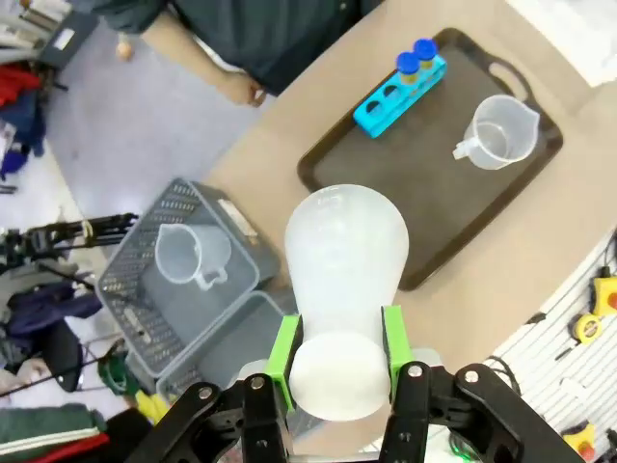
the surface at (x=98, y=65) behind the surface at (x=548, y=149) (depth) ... 1.4 metres
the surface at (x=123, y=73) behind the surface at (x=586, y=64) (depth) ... 1.4 metres
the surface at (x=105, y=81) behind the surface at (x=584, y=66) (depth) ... 1.5 metres
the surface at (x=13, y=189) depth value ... 2.2 metres
